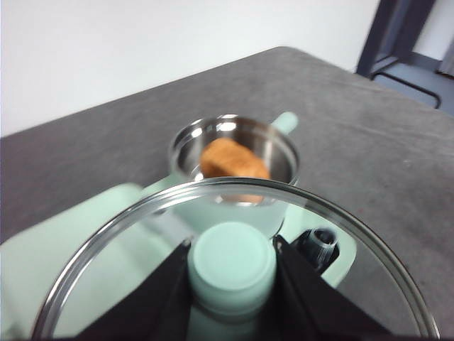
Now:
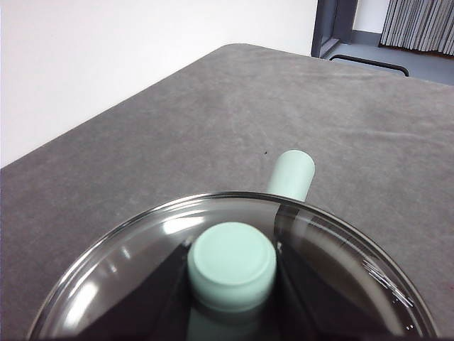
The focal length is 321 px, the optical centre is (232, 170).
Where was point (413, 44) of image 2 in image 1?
out of view
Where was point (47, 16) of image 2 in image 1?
[168, 10]
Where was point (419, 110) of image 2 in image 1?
[402, 120]
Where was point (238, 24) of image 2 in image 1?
[292, 32]
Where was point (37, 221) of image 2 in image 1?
[141, 129]
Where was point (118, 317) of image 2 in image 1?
on the gripper
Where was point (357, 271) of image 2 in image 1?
[290, 151]
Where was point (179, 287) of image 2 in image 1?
on the gripper
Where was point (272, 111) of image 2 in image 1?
[296, 99]
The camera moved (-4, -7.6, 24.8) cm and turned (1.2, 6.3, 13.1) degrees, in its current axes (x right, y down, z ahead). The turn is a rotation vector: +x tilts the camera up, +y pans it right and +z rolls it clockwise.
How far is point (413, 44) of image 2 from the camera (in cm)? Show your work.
Same point in image 1: out of view, so can't triangulate
Estimated depth ≈ 285.7 cm
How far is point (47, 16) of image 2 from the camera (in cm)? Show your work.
Same point in image 1: (168, 10)
Lens distortion: small
Corrected for the turn = (168, 10) rotated by (-1.2, -6.3, -13.1) degrees = (96, 36)
Disparity in x = 96 - 47 = 49 px
Pixels from centre = 96 - 232 = -136 px
Depth = (focal length * move right - pixels from centre * move ahead) / disparity = (321 * (-4) - (-136) * 24.8) / 49 = (-1284 - (-3372.8)) / 49 = 2088.8 / 49 = 42.6 cm
